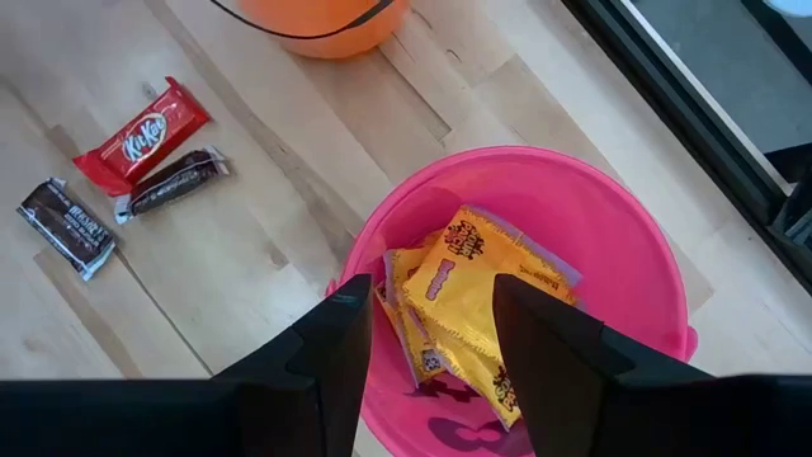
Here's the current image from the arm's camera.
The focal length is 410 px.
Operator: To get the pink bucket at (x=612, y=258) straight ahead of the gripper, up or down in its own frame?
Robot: down
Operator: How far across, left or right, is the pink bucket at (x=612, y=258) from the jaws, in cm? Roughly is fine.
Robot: 9 cm right
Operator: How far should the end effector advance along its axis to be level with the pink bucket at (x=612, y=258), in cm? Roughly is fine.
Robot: 9 cm
